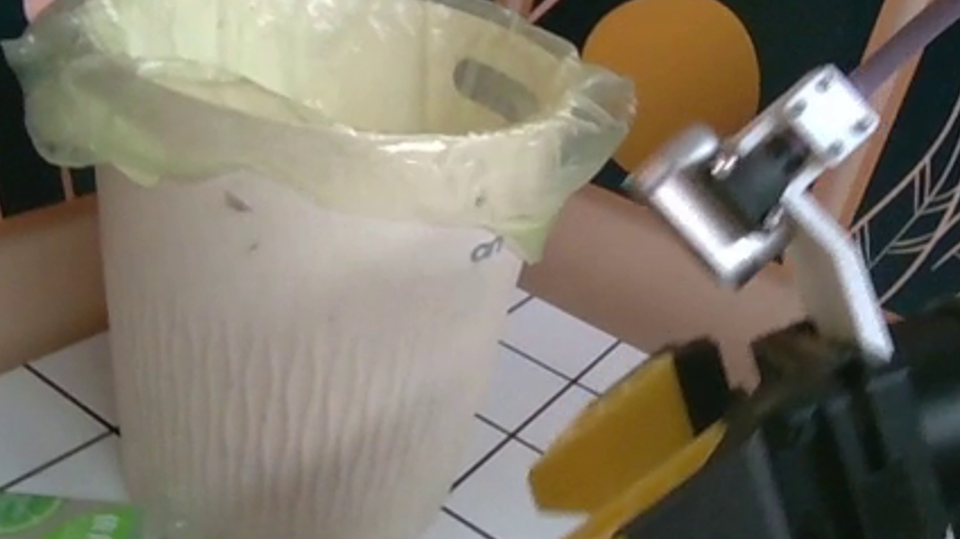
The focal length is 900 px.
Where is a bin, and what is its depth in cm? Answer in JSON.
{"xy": [338, 152], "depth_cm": 38.0}
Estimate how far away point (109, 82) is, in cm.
38.0
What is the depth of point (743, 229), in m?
0.229
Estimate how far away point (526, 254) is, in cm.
50.1
